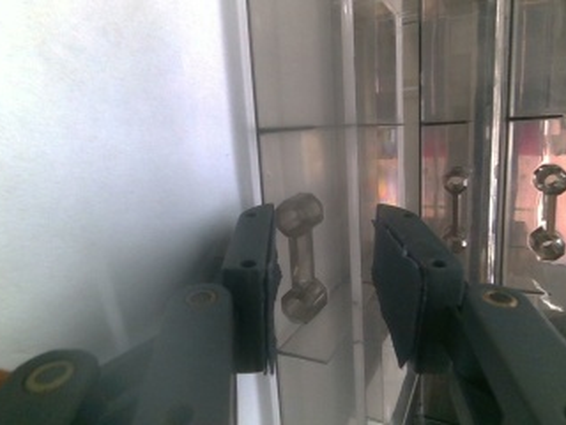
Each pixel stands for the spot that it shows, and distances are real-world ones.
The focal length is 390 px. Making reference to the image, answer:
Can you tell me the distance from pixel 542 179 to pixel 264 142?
0.111 metres

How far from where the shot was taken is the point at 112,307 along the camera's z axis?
7.6cm

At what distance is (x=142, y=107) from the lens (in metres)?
0.081

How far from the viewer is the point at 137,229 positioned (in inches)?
3.17

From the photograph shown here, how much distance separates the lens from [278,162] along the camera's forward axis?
0.341 feet

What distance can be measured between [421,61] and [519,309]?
0.123 m

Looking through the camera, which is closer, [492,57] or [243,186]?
[243,186]

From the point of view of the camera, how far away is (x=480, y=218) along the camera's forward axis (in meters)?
0.159

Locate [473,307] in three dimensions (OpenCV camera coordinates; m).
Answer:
(0.031, 0.015, 0.061)

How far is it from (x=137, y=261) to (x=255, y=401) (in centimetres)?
5.5

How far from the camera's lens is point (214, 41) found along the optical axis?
3.93 inches

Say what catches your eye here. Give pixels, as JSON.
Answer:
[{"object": "clear dumbbell-shaped handle", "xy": [301, 257]}]

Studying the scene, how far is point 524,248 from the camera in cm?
15.2

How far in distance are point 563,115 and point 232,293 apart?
5.55 inches

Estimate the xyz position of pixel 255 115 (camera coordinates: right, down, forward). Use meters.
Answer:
(-0.007, -0.025, 0.102)

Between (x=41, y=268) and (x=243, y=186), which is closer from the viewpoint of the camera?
(x=41, y=268)

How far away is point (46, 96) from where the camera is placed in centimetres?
6.4

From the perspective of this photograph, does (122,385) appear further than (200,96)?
No
